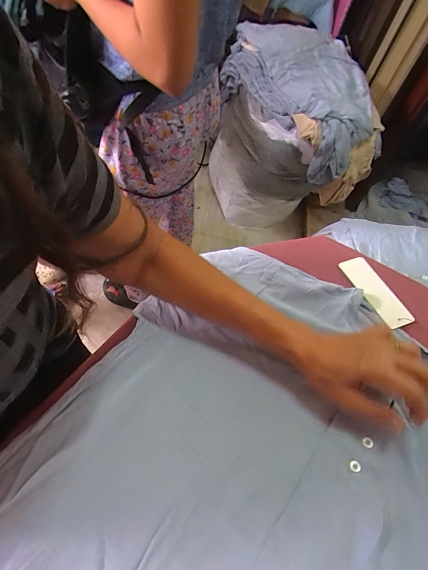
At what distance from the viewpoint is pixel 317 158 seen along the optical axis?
110.6 cm

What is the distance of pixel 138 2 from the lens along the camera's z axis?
387 millimetres

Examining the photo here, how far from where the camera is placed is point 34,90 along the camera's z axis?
0.545ft

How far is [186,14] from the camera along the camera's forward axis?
366 mm

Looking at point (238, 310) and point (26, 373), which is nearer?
point (26, 373)

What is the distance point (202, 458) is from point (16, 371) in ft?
0.660

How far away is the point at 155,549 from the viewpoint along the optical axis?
0.916ft

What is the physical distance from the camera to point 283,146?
1187mm

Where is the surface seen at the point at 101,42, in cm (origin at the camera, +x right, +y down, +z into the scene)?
(-19.2, -41.3, 52.7)

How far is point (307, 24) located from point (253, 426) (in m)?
1.498

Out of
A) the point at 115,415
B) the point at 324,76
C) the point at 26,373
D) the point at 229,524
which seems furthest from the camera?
the point at 324,76

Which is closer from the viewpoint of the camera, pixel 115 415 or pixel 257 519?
pixel 257 519

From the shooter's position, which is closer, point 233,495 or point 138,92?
point 233,495

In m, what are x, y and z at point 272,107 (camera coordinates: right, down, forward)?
(0.218, -0.664, 1.158)

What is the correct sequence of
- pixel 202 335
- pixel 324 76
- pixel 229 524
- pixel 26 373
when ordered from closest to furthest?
pixel 26 373 → pixel 229 524 → pixel 202 335 → pixel 324 76

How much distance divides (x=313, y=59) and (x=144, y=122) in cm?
88.0

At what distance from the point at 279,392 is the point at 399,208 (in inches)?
58.94

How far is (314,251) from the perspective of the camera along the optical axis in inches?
19.52

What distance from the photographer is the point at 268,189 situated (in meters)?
1.422

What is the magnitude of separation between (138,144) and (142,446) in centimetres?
56.6

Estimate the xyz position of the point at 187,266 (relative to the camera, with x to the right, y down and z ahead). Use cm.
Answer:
(-3.0, -2.1, 35.1)

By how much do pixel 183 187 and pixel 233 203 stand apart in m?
0.629

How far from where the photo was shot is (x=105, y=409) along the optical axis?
1.102ft
